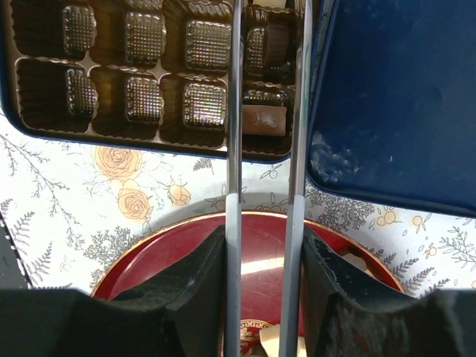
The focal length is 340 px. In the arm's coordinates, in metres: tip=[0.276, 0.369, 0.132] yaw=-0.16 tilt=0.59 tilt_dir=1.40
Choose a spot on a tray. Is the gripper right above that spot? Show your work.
Tray: pixel (142, 93)
Spot straight below the gripper: (265, 169)
Offset right in the picture ≈ -0.090 m
Offset up in the picture ≈ 0.060 m
Picture right, in the arm's axes = (cos(yaw), sin(yaw)) = (cos(-0.16), sin(-0.16)) = (0.987, -0.159)
Picture up, in the arm's axes = (-sin(yaw), cos(yaw)) = (0.159, 0.987)
Move = offset right × picture right + offset up × picture up = -0.090 × (0.987, -0.159) + 0.060 × (0.159, 0.987) = (-0.079, 0.074) m
Target = tip + move = (0.276, 0.369) + (-0.079, 0.074) = (0.197, 0.443) m
Distance to move = √((-0.079)² + 0.074²) = 0.108 m
Lined up (within 0.02 m)? 0.108 ≥ 0.02, so no
